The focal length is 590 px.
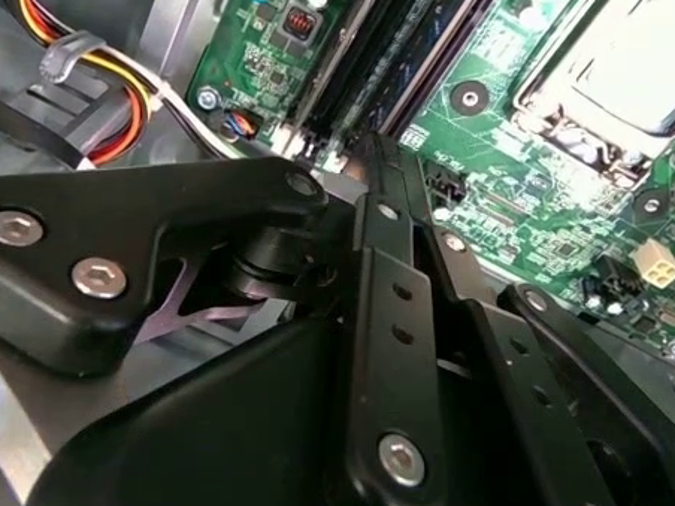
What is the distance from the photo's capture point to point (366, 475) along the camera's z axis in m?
0.062

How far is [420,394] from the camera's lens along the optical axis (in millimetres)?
76

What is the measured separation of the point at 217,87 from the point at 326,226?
0.097m

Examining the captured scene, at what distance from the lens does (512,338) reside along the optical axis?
0.097m

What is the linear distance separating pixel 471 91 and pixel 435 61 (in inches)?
0.74

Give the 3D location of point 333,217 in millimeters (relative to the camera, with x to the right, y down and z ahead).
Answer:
(-1, -7, 121)

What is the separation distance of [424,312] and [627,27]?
12.3 cm

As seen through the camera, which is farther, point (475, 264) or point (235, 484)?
point (475, 264)

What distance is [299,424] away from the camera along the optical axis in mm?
72

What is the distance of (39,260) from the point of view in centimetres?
7.2

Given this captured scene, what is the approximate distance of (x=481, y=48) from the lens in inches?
6.94

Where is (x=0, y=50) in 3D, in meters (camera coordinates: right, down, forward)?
(-0.099, -0.059, 0.168)

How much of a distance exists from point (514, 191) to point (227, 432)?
0.531 feet

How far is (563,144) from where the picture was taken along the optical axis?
19.1cm

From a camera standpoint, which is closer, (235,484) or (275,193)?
(235,484)

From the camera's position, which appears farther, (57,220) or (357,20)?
(357,20)

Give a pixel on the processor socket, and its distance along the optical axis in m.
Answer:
(639,50), 0.166 m

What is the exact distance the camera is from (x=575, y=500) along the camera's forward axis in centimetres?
7.0
